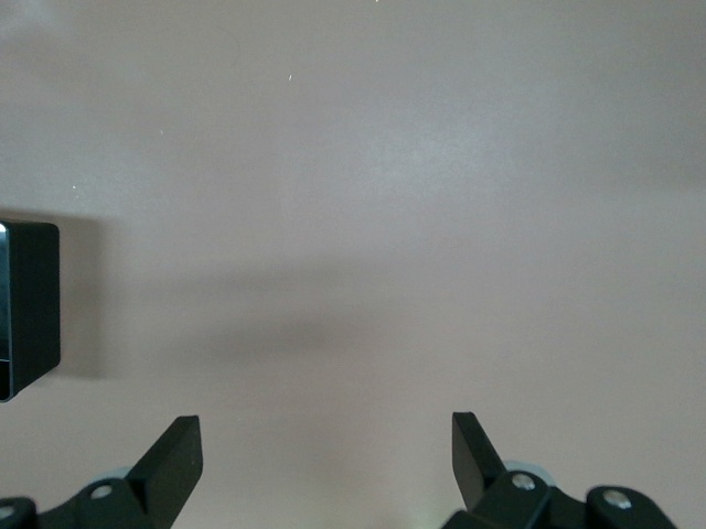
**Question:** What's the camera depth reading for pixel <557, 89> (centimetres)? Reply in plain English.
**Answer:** It's 58.2 cm away.

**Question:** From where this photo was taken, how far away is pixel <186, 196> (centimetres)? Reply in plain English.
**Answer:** 62.0 cm.

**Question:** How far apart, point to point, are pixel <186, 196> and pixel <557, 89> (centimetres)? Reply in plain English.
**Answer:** I get 54.4 cm.

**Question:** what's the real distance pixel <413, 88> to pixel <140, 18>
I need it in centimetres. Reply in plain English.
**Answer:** Approximately 39.1 cm.

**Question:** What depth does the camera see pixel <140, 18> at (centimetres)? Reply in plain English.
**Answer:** It's roughly 58.8 cm from the lens.

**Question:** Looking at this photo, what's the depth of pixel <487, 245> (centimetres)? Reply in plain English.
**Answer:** That's 61.6 cm.

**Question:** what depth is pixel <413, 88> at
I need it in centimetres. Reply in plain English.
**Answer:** Maybe 58.9 cm.

